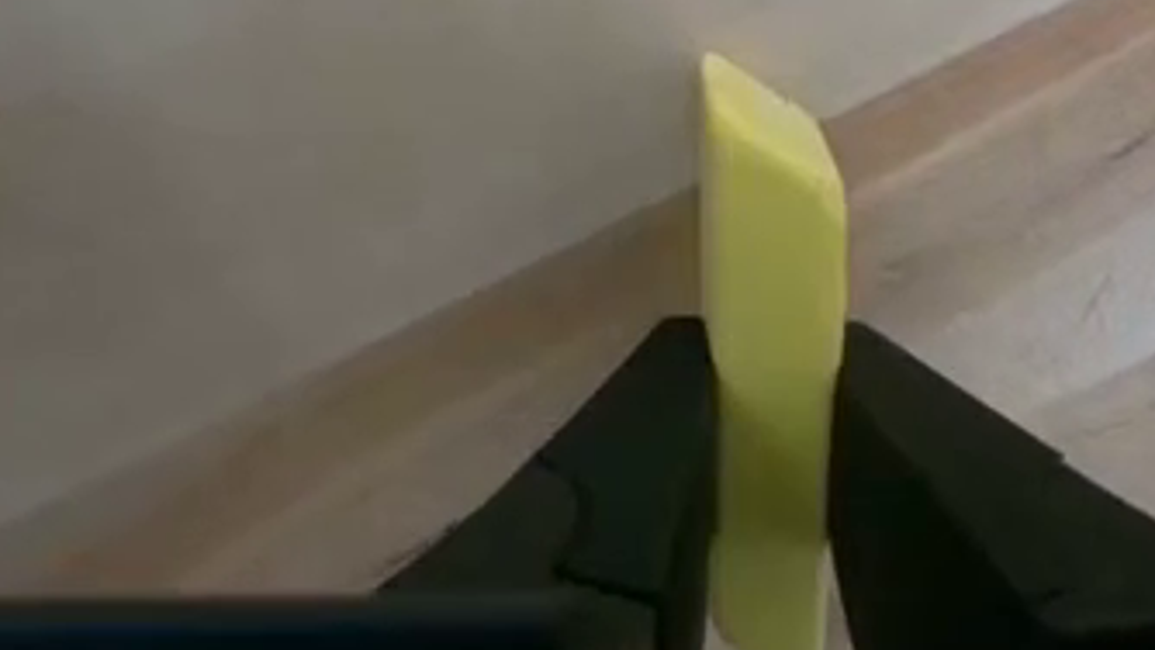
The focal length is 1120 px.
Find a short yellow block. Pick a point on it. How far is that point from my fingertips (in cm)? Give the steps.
Where the fingertips would meet: pixel (764, 369), depth ≈ 11.0 cm
Short yellow block: pixel (772, 350), depth ≈ 9.2 cm
Ahead = object depth - fingertip depth = 9.2 - 11.0 = -1.8 cm
Right of the fingertips ≈ -0.1 cm
Down from the fingertips ≈ -0.4 cm
Distance = sqrt(ahead^2 + right^2 + down^2) = sqrt((-1.8)^2 + (-0.1)^2 + (-0.4)^2) = 1.8 cm
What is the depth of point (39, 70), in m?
0.097
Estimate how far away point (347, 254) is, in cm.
11.2
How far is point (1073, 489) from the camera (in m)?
0.071
